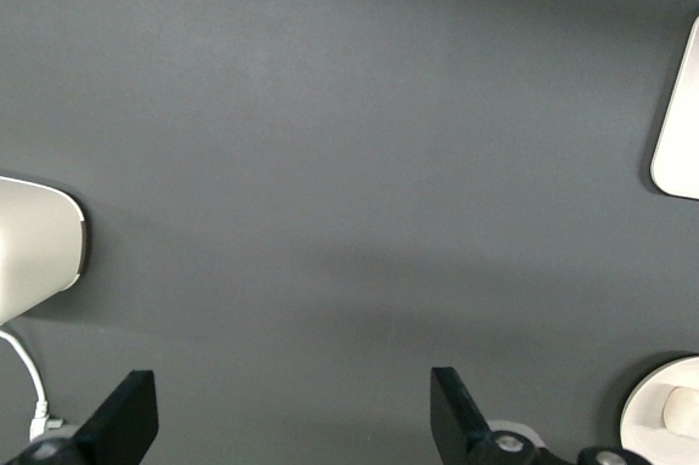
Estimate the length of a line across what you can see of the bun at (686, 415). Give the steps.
Real span ≈ 6.2 cm
Edges: (686, 387), (686, 436)
Span in pixels = 436 - 387 = 49 px
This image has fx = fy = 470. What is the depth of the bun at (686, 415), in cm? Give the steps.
Depth = focal length · real span / span in pixels = 470 · 6.2 / 49 = 59.5 cm
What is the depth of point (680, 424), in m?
0.609
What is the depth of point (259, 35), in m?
0.542
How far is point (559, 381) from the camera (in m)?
0.624
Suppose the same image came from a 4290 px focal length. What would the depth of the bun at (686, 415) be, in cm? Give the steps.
Depth = focal length · real span / span in pixels = 4290 · 6.2 / 49 = 542.8 cm
